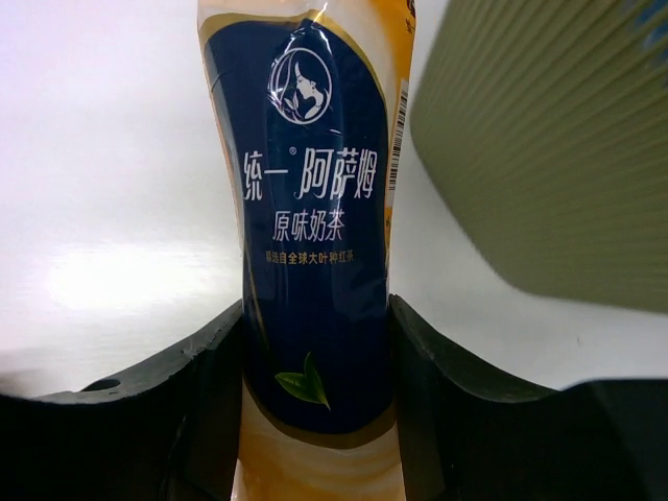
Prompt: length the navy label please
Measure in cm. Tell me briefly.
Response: Somewhere around 10.2 centimeters.

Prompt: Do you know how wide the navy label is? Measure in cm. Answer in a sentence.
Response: It measures about 3.7 centimeters.

